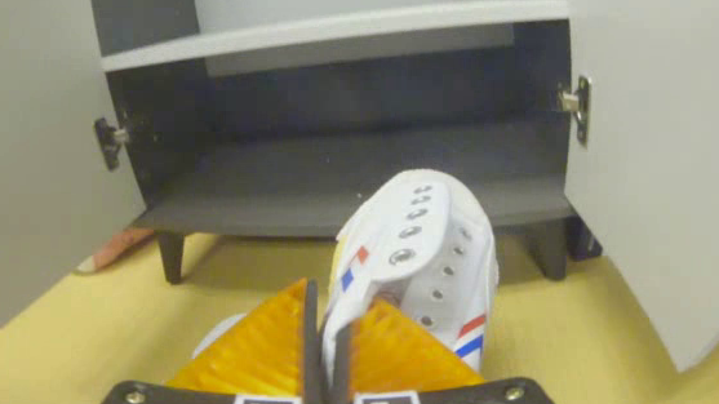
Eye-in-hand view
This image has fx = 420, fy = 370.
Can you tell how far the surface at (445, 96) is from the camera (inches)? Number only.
23.8
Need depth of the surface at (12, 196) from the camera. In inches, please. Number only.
9.5
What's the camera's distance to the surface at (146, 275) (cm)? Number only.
51.2
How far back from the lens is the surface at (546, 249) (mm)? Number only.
419
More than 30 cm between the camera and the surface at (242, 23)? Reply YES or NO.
YES
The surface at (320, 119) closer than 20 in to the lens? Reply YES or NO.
NO
